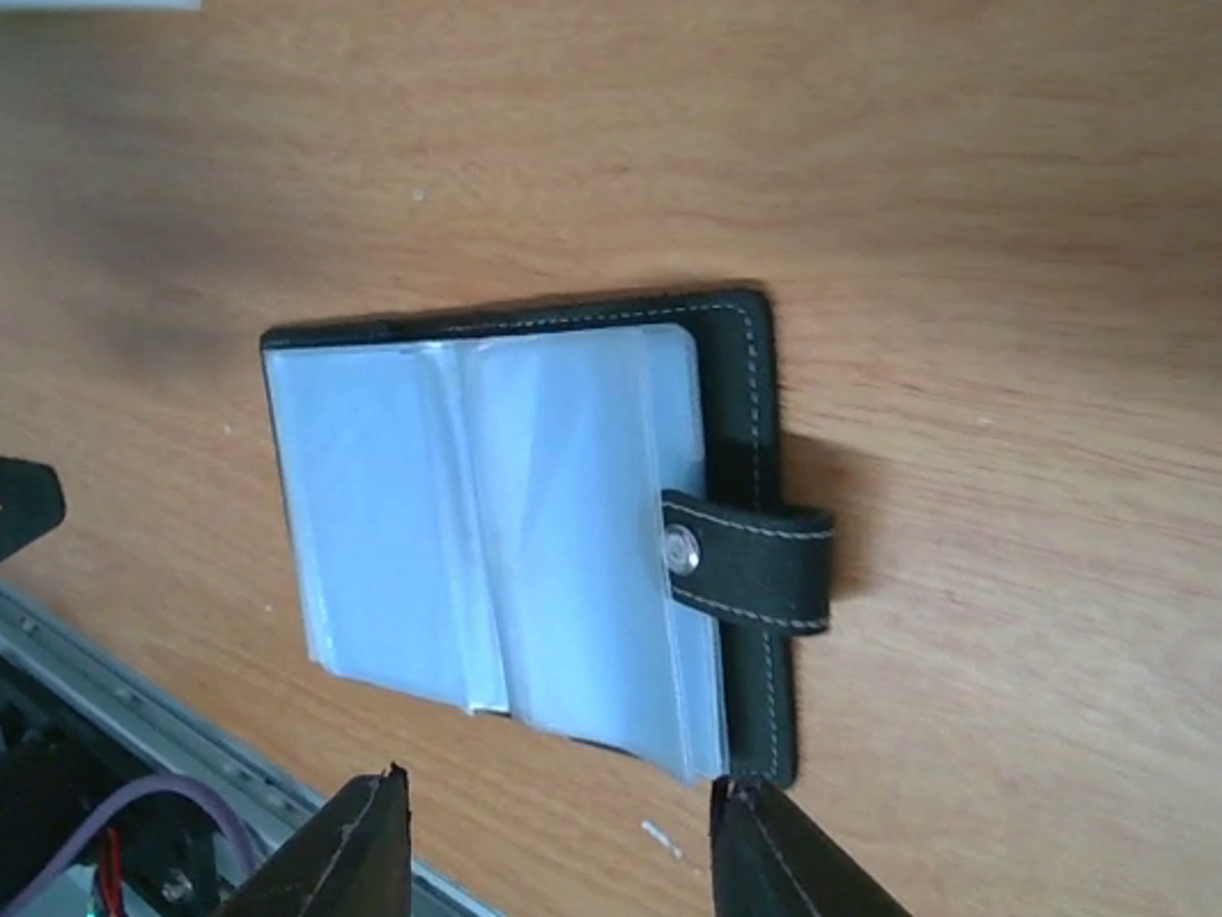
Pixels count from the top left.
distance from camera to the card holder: 209 mm
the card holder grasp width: 99 mm
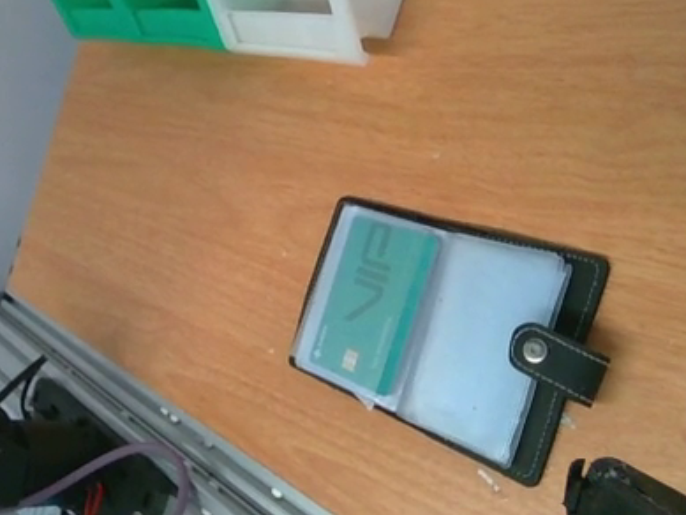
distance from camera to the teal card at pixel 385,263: 366 mm
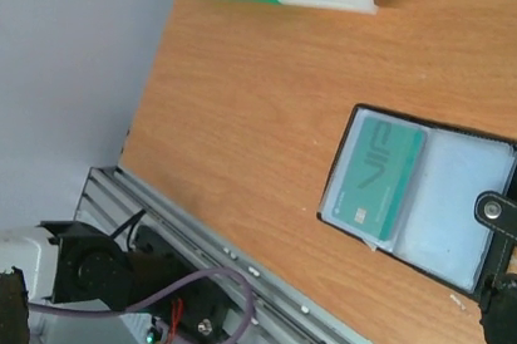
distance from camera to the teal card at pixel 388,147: 376 mm
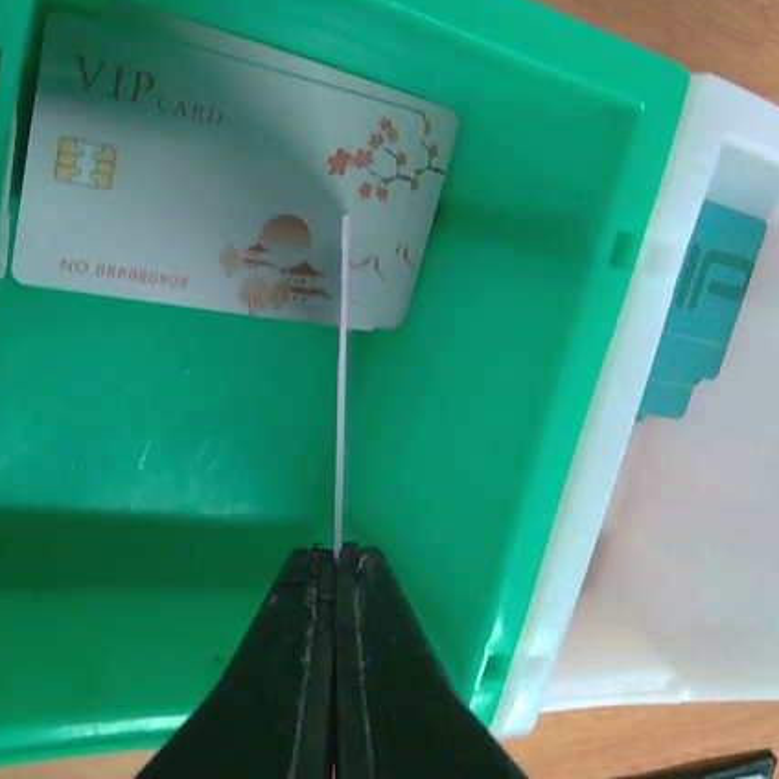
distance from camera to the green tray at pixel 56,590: 189 mm
